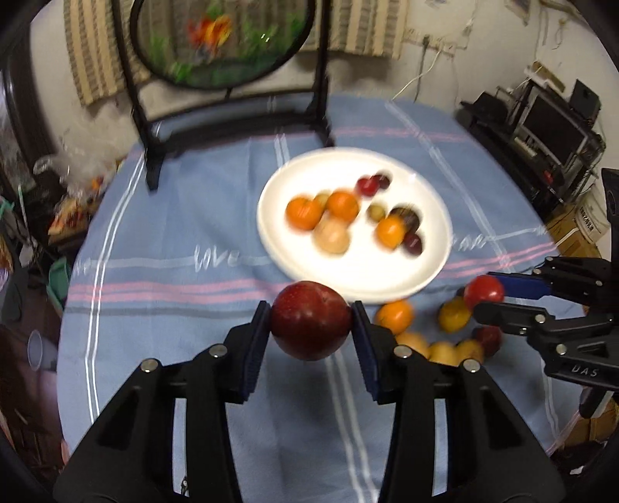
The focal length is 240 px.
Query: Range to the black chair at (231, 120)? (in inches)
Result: 15.1
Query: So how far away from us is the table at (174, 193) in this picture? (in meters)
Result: 0.344
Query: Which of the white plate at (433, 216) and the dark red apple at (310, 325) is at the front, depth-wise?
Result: dark red apple
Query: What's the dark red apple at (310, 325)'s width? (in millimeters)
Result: 40
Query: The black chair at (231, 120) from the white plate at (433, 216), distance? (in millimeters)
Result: 382
